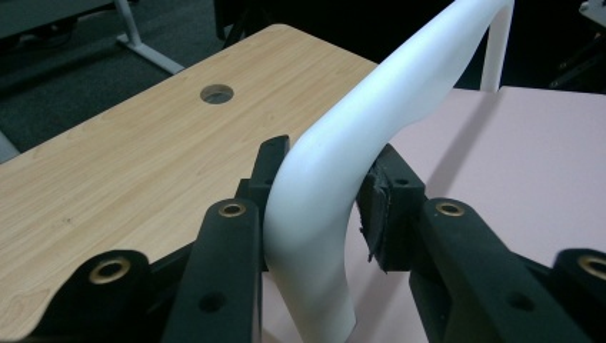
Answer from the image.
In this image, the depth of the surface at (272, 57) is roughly fifty-four centimetres.
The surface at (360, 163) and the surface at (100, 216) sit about thirty-three centimetres from each other.
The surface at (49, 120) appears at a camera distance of one hundred twenty-nine centimetres.
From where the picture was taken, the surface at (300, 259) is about eight centimetres away.
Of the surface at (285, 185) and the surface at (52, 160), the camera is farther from the surface at (52, 160).
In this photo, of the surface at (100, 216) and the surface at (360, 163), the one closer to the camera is the surface at (360, 163).
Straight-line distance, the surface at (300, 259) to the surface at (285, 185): two centimetres.
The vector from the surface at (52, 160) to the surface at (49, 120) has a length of one hundred twenty-two centimetres.
